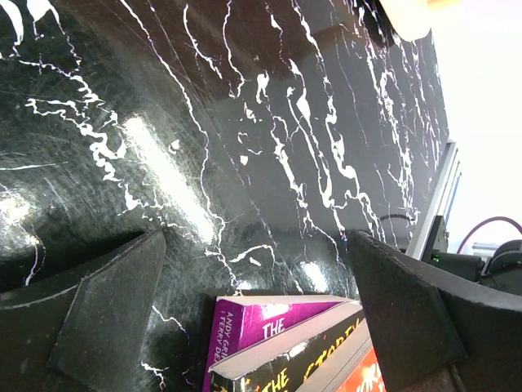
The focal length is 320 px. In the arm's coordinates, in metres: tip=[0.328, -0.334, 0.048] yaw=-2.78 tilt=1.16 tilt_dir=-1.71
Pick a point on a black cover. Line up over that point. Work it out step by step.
Black cover: at (286, 372)
Spot straight below the gripper: (206, 237)
Gap right in the picture ≈ 0.021 m
Gap up in the picture ≈ -0.067 m
Picture right, in the arm's axes = (cos(yaw), sin(yaw)) = (cos(-2.78), sin(-2.78)) = (-0.935, -0.354)
Picture up, in the arm's axes = (-sin(yaw), cos(yaw)) = (0.354, -0.935)
Move = gap right * picture right + gap up * picture up = 0.021 * (-0.935, -0.354) + (-0.067) * (0.354, -0.935) = (-0.043, 0.055) m
Goal = tip + move = (0.328, -0.334) + (-0.043, 0.055) = (0.285, -0.279) m
Length of the move = sqrt((-0.043)^2 + 0.055^2) = 0.070 m
Lined up to begin with (within 0.02 m)? 0.070 >= 0.02, so no
